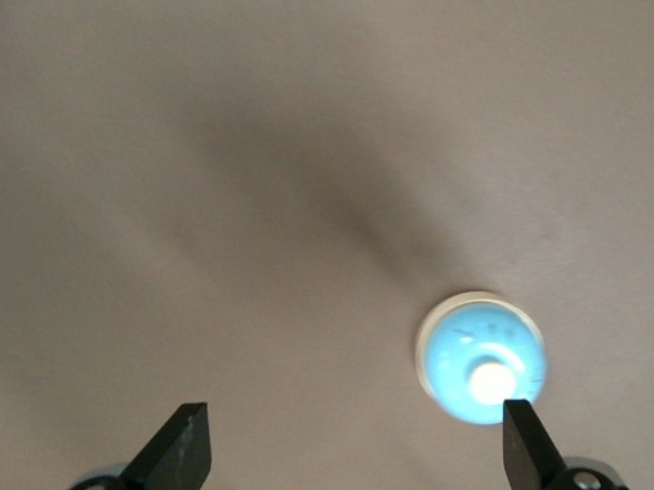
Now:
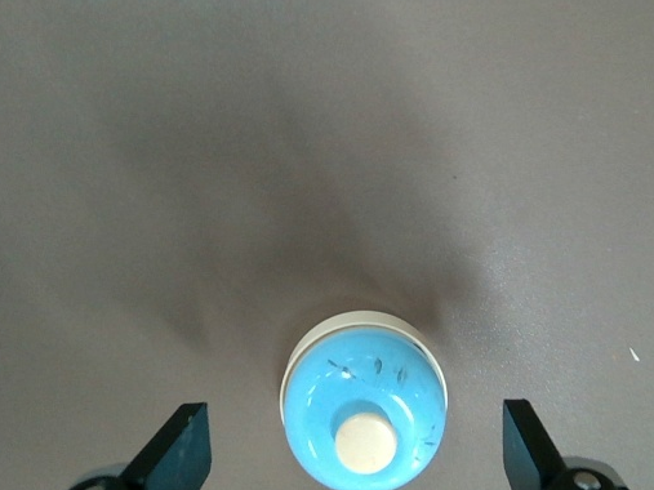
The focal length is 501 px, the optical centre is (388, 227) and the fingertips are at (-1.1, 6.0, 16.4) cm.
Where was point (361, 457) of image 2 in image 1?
[489, 393]
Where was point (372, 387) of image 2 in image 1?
[492, 344]
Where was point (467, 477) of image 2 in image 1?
[563, 410]
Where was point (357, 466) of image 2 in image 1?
[487, 400]
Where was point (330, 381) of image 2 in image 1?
[460, 344]
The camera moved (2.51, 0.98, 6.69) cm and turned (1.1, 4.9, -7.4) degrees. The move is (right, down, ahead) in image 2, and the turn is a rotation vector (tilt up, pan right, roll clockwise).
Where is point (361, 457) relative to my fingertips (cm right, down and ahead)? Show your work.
Match in image 1: (489, 393)
Lens distortion: small
Without the rotation = (489, 393) rotated by (-1.1, -4.9, 7.4) degrees = (423, 411)
Parallax in x = 423 - 361 = 62 px
Pixels from centre = 423 - 388 = 35 px
Depth = (focal length * move right - pixels from centre * move ahead) / parallax = (501 * 2.51 - 35 * 6.69) / 62 = (1257.51 - 234.15) / 62 = 1023.36 / 62 = 16.5 cm
Right of the camera = (x - centre x) * depth / focal length = (361 - 388) * 16.5 / 501 = -0.9 cm
Down from the camera = (y - centre y) * depth / focal length = (457 - 227) * 16.5 / 501 = 7.6 cm
Offset = (right, down, depth) - fingertips = (-0.9, 7.6, 16.5) - (-1.1, 6.0, 16.4) = (0.2, 1.6, 0.1) cm
Between the fingers? maybe
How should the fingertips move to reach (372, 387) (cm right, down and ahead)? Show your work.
Match in image 1: (492, 344)
Lens distortion: small
Without the rotation = (492, 344) rotated by (-1.1, -4.9, 7.4) degrees = (432, 362)
Parallax in x = 432 - 372 = 60 px
Pixels from centre = 432 - 388 = 44 px
Depth = (focal length * move right - pixels from centre * move ahead) / parallax = (501 * 2.51 - 44 * 6.69) / 60 = (1257.51 - 294.36) / 60 = 963.15 / 60 = 16.1 cm
Right of the camera = (x - centre x) * depth / focal length = (372 - 388) * 16.1 / 501 = -0.5 cm
Down from the camera = (y - centre y) * depth / focal length = (387 - 227) * 16.1 / 501 = 5.1 cm
Offset = (right, down, depth) - fingertips = (-0.5, 5.1, 16.1) - (-1.1, 6.0, 16.4) = (0.6, -0.9, -0.3) cm
Between the fingers? yes
